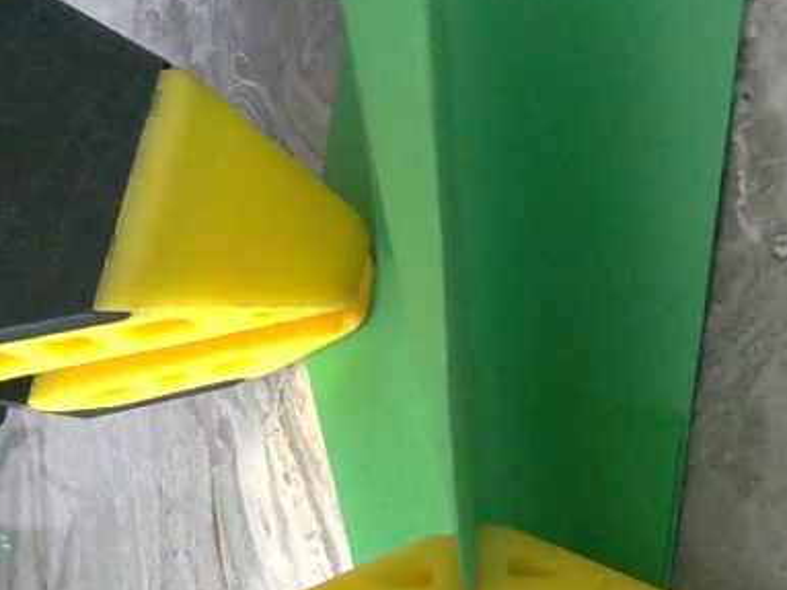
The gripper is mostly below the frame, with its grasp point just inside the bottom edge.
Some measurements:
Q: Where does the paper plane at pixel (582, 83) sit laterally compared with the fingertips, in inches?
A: 0.6 inches right, more or less.
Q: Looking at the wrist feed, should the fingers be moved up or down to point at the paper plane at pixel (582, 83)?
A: Up, toward the paper plane at pixel (582, 83).
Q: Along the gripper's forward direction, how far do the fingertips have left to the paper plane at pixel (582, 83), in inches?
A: 1.3 inches ahead.
